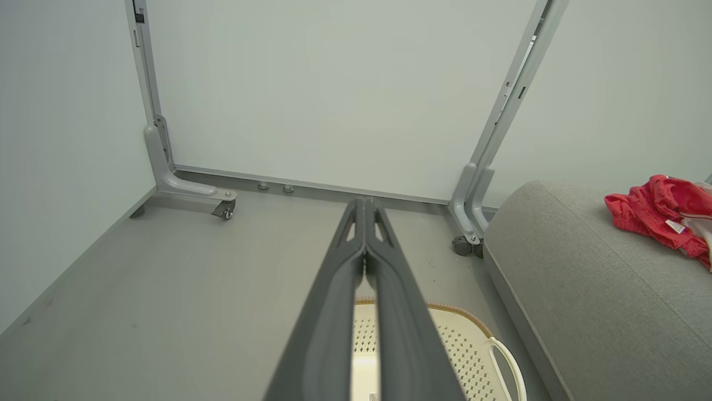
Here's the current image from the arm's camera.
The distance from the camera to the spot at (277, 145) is 0.83 metres.
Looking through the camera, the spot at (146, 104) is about 0.64 metres away.
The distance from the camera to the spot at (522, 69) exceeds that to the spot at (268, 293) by 0.13 metres.
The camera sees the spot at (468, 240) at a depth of 0.84 metres.
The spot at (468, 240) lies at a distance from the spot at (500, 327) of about 0.25 metres.
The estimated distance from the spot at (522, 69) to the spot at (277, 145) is 0.74 metres.
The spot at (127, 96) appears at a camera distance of 0.58 metres.
